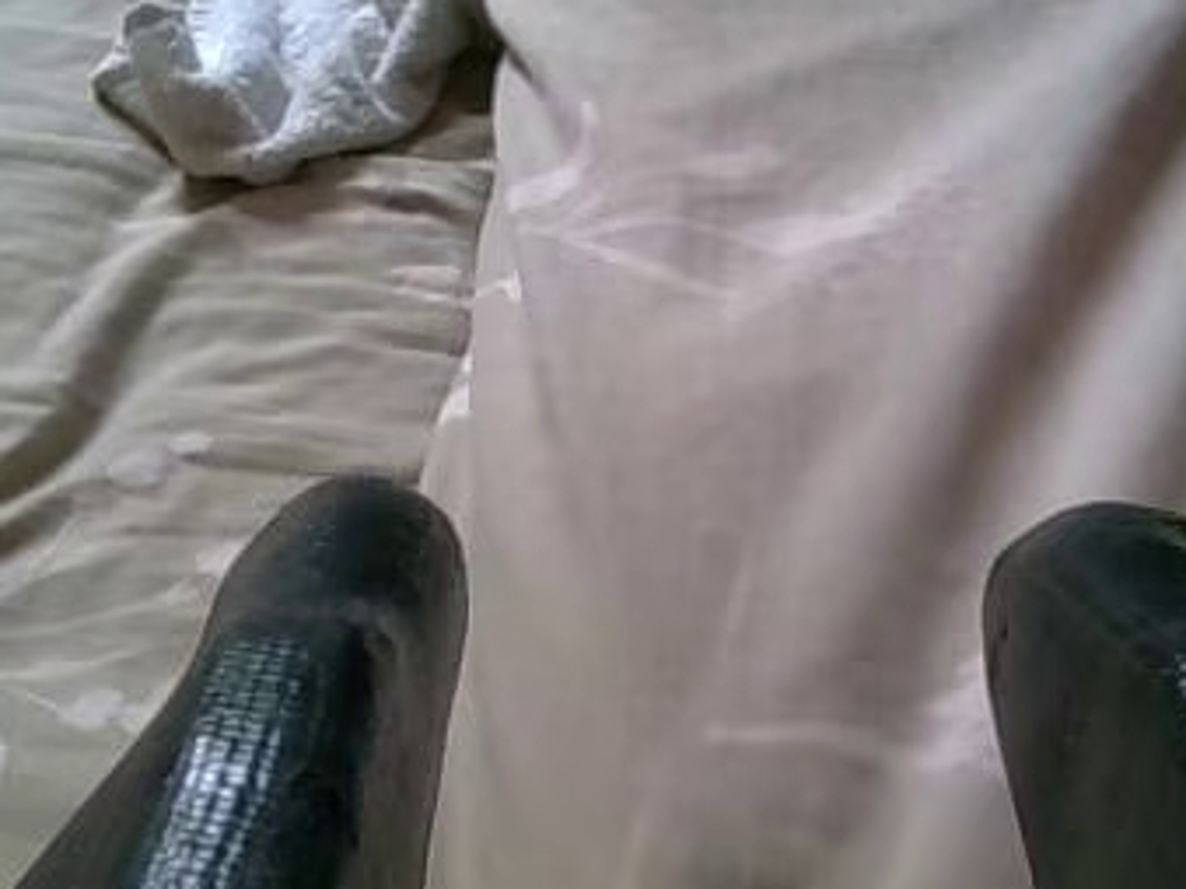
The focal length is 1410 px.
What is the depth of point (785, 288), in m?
0.368
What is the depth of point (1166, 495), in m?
0.317
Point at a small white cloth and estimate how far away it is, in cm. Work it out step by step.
Location: (302, 54)
Opposite edges: (102, 65), (462, 50)
Span in the image = sqrt((462 - 102)^2 + (65 - 50)^2) = 360 px
Actual span: about 14.8 cm
Depth = focal length * actual span / span in the image = 1410 * 14.8 / 360 = 58.0 cm
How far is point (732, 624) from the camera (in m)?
0.289
